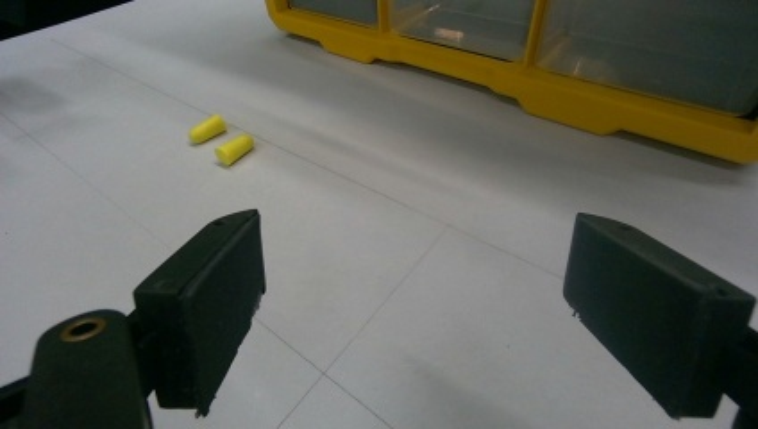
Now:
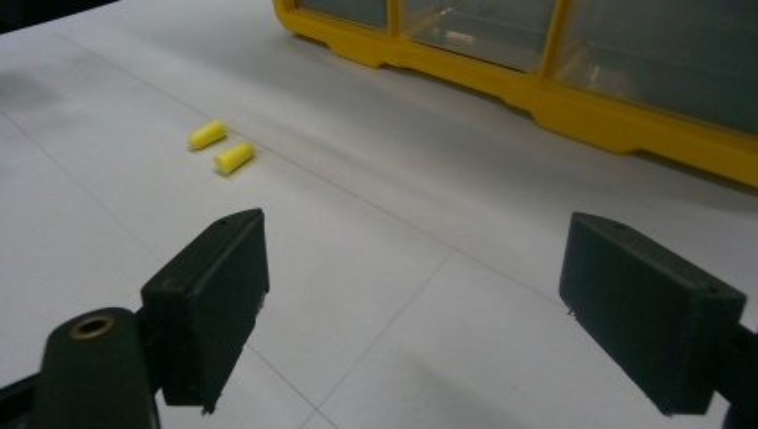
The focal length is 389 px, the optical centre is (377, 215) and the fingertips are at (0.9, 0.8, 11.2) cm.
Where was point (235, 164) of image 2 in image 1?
[236, 155]
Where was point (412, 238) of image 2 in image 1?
[407, 218]
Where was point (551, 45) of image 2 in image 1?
[534, 35]
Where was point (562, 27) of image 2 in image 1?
[544, 18]
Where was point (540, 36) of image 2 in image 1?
[524, 28]
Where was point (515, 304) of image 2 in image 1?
[510, 275]
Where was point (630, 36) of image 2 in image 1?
[608, 25]
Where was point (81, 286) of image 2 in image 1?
[91, 273]
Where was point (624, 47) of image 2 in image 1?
[604, 35]
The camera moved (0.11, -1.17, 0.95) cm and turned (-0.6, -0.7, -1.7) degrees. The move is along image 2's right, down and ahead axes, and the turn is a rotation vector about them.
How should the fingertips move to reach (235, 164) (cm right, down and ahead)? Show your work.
In image 1: (236, 155)
Lens distortion: small
Corrected for the turn = (236, 155) rotated by (0.6, 0.7, 1.7) degrees = (243, 147)
Disparity in y = 147 − 164 = -17 px
Pixels from centre = 147 − 215 = -68 px
Depth = (focal length × move down − pixels from centre × move ahead) / disparity = (389 × (-1.17) − (-68) × 0.95) / (-17) = (-455.13 − (-64.6)) / (-17) = -390.53 / (-17) = 23.0 cm
Right of the camera = (x − centre x) × depth / focal length = (235 − 377) × 23.0 / 389 = -8.4 cm
Down from the camera = (y − centre y) × depth / focal length = (164 − 215) × 23.0 / 389 = -3.0 cm
Offset = (right, down, depth) − fingertips = (-8.4, -3.0, 23.0) − (0.9, 0.8, 11.2) = (-9.3, -3.8, 11.8) cm
If I closed now, would that point be between the fingertips? no
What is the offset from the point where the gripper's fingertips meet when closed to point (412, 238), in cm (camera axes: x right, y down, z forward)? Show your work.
In image 1: (407, 218)
Lens distortion: small
Corrected for the turn = (407, 218) rotated by (0.6, 0.7, 1.7) degrees = (412, 215)
Disparity in y = 215 − 238 = -23 px
Pixels from centre = 215 − 215 = 0 px
Depth = (focal length × move down − pixels from centre × move ahead) / disparity = (389 × (-1.17) − 0 × 0.95) / (-23) = (-455.13 − 0) / (-23) = -455.13 / (-23) = 19.8 cm
Right of the camera = (x − centre x) × depth / focal length = (412 − 377) × 19.8 / 389 = 1.8 cm
Down from the camera = (y − centre y) × depth / focal length = (238 − 215) × 19.8 / 389 = 1.2 cm
Offset = (right, down, depth) − fingertips = (1.8, 1.2, 19.8) − (0.9, 0.8, 11.2) = (0.9, 0.4, 8.6) cm
If I closed now, would that point be between the fingertips? no
